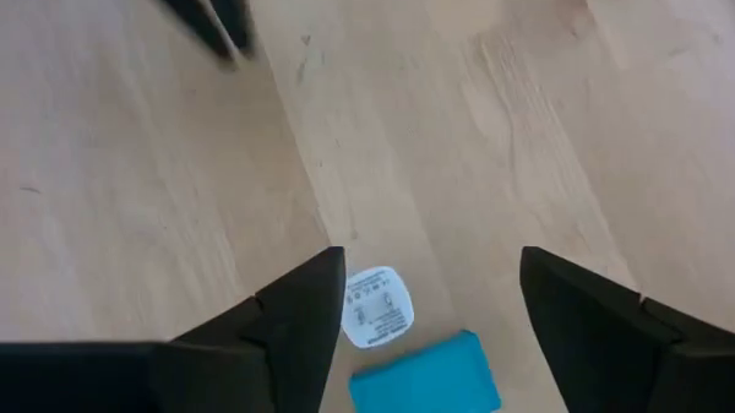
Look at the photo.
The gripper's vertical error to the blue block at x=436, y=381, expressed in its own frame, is 8 centimeters down.
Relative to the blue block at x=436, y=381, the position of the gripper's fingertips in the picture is higher.
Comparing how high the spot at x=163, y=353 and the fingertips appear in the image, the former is lower.
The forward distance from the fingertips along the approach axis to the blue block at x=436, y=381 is 4 centimeters.
